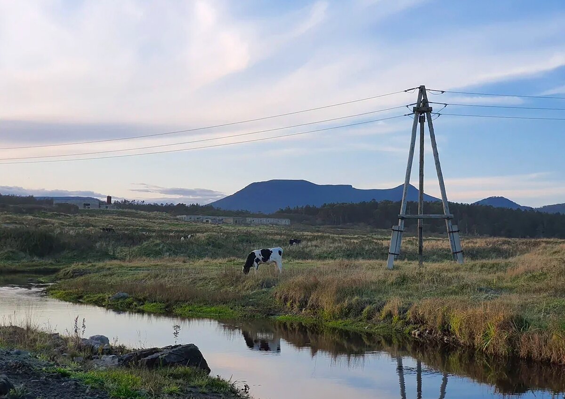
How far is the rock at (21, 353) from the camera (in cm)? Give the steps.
Edge pixels: (11, 351), (29, 354)
Real span: about 32.2 cm
Span in the image = sqrt((29 - 11)^2 + (354 - 351)^2) = 18 px
Focal length: about 570 px
Depth = focal length * real span / span in the image = 570 * 32.2 / 18 = 1019.7 cm
